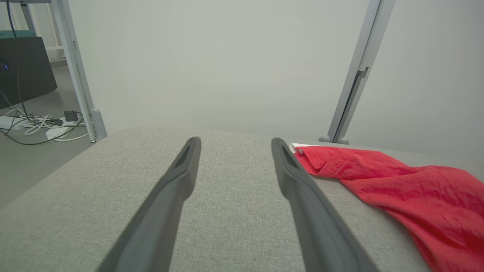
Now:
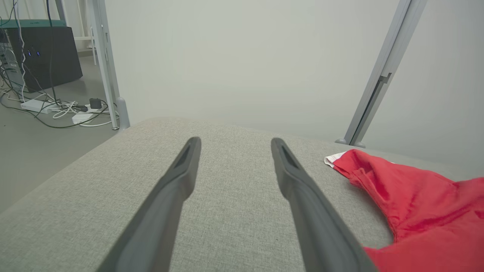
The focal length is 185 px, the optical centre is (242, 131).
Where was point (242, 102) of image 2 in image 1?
[223, 105]
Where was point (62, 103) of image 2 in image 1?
[35, 118]
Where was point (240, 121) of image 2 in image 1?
[222, 124]
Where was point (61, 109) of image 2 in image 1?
[34, 125]
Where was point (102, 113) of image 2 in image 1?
[78, 126]
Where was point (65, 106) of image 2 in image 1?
[38, 121]
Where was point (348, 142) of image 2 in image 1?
[332, 138]
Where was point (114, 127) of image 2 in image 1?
[92, 140]
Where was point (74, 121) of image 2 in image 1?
[48, 137]
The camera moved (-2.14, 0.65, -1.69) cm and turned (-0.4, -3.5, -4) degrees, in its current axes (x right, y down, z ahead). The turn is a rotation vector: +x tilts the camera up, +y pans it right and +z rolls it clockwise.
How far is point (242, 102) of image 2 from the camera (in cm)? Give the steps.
In image 1: (223, 105)
Lens distortion: small
Corrected for the turn = (223, 105) rotated by (0.4, 3.5, 4) degrees = (236, 103)
Shift in x = 236 - 242 = -6 px, too small to triangulate
Estimated depth ~ 70.9 cm
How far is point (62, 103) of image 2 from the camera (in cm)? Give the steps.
In image 1: (35, 118)
Lens distortion: too large to triangulate
Estimated depth ~ 109.9 cm
